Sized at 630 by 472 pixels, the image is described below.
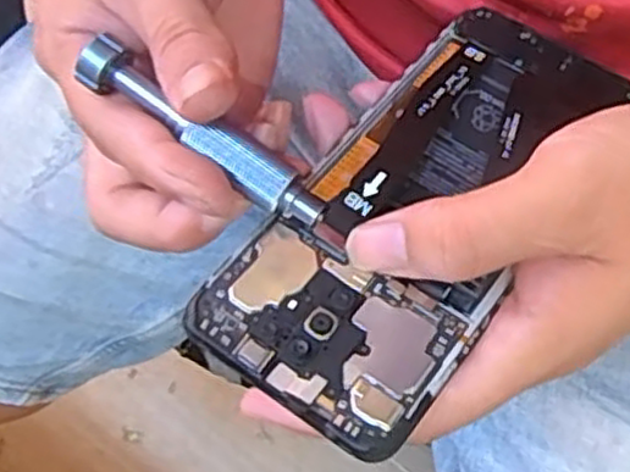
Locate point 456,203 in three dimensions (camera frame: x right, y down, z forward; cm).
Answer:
(3.9, -0.9, 22.8)

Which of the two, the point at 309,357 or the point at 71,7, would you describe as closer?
the point at 309,357

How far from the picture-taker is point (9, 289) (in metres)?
0.468

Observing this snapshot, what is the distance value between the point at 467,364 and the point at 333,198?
6.5 centimetres

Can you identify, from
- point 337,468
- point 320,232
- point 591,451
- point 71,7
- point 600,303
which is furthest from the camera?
point 337,468

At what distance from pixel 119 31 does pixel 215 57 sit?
0.158 ft

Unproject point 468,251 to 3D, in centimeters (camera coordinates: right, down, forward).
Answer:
(4.2, 0.4, 22.4)

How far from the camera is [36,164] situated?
0.448 meters

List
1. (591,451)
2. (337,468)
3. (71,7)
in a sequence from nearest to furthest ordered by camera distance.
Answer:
(71,7) → (591,451) → (337,468)

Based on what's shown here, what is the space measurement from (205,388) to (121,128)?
0.784m

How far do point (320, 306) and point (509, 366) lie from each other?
5.7 cm

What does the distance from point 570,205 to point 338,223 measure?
0.227 feet

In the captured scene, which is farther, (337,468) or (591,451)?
(337,468)

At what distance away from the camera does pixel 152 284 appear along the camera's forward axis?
0.478m

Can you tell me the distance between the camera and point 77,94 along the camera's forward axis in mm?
272

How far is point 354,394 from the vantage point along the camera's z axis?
231 mm

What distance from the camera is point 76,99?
274 millimetres

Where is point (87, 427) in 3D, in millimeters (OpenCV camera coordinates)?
(-257, 220, 1003)

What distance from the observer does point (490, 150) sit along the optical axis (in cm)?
27.0

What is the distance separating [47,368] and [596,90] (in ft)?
1.177

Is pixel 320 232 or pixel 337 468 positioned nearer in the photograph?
pixel 320 232

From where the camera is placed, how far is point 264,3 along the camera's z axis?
0.322 m

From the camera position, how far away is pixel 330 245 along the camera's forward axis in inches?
10.00
